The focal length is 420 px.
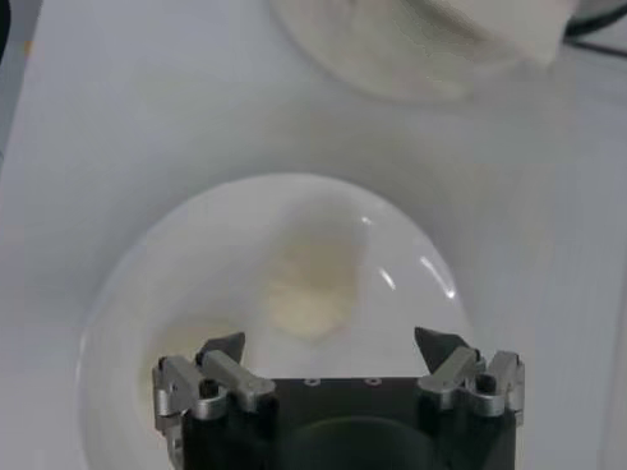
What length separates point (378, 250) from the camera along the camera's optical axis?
1.184 feet

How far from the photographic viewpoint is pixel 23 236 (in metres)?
0.301

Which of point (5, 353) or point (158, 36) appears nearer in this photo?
point (5, 353)

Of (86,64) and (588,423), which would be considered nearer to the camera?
(86,64)

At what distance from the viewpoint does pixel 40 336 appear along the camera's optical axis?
30.1cm

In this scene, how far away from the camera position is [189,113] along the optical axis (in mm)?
337

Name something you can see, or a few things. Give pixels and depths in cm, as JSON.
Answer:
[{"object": "baozi", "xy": [310, 288], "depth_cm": 35.0}, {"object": "plate", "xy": [414, 257], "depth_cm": 36.2}]

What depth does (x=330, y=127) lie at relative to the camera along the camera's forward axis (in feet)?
1.207

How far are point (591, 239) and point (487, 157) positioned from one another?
0.150 metres

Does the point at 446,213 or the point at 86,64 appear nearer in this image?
the point at 86,64

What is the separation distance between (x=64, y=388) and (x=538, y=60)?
1.189 feet

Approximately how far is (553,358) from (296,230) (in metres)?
0.297

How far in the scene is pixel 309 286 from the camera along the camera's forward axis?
34.9 centimetres

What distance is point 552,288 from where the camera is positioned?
42.3cm

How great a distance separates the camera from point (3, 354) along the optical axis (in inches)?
11.58

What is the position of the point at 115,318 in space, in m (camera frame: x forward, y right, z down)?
(0.298, -0.141, 0.060)

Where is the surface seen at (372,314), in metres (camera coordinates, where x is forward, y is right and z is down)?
(0.363, 0.051, 0.069)

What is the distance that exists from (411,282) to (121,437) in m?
0.257
